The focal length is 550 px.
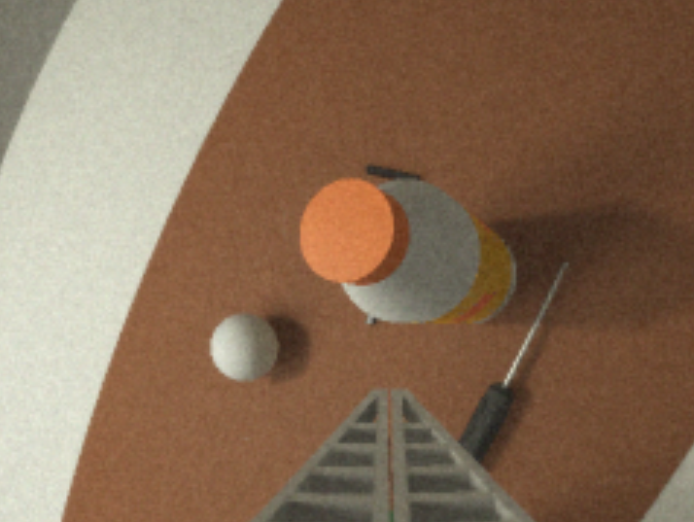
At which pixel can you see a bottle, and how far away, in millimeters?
[430, 263], 172 millimeters

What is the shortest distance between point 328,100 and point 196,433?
0.235m

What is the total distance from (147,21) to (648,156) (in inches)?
16.01

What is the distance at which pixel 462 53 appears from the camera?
298mm

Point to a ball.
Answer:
(243, 348)

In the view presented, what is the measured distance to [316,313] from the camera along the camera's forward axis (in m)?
0.321

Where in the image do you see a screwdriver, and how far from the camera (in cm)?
[500,395], 25.3 cm

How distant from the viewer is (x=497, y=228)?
278 millimetres

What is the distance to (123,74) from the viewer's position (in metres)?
0.436

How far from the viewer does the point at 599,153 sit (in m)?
0.258

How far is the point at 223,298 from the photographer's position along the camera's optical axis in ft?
1.161

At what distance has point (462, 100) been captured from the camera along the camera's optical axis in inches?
11.61

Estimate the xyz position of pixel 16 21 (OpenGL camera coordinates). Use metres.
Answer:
(-1.631, 1.197, -2.212)

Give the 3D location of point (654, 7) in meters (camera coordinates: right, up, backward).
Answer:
(0.166, 0.145, -0.250)

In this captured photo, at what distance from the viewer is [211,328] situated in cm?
35.6
